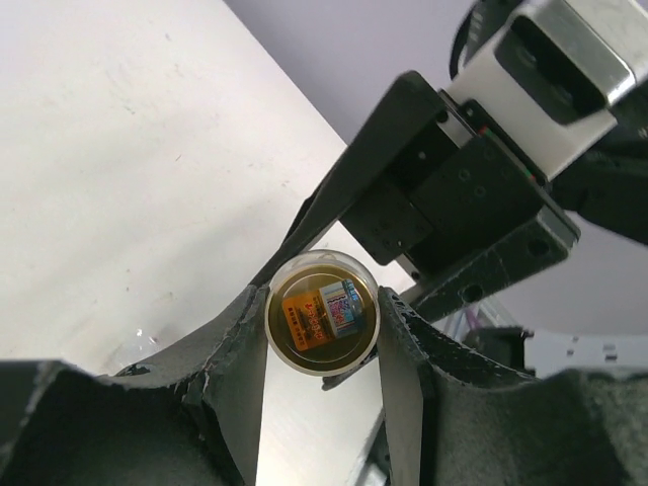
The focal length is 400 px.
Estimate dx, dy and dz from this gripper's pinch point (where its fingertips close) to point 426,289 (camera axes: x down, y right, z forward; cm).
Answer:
(0.1, 4.6, 3.0)

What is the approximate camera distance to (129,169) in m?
0.375

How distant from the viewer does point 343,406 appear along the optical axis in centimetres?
39.7

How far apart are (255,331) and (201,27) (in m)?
0.568

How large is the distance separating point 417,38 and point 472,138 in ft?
1.545

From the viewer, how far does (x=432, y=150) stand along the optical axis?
0.609 feet

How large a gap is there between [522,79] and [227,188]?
34.1 cm

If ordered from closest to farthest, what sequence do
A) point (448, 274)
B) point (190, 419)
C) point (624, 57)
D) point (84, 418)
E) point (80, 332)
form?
point (84, 418) → point (190, 419) → point (624, 57) → point (448, 274) → point (80, 332)

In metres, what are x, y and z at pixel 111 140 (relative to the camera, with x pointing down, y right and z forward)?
(-0.103, -0.205, 0.379)

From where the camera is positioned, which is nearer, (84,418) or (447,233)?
(84,418)

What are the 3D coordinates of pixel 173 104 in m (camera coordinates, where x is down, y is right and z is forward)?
(-0.162, -0.172, 0.449)

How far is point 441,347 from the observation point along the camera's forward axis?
8.7cm

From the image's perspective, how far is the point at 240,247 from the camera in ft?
1.353

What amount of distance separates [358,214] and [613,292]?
576mm

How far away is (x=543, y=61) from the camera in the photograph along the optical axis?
135 mm

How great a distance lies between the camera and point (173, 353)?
83 mm

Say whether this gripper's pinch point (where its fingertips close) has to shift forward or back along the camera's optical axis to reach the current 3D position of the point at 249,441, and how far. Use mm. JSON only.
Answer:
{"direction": "back", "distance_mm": 42}

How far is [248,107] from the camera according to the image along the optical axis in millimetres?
527

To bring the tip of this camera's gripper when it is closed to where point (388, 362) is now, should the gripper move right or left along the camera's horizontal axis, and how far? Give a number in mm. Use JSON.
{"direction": "right", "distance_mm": 20}

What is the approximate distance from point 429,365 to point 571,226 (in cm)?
11.9

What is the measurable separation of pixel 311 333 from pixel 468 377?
0.073m

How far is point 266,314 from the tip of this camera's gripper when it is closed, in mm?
26

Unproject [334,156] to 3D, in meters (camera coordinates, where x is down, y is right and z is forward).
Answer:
(-0.136, 0.015, 0.597)

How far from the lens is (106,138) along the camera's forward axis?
1.236ft

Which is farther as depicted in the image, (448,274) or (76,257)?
(76,257)

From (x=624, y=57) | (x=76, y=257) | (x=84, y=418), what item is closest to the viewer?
(x=84, y=418)

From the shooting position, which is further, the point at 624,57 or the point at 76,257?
the point at 76,257
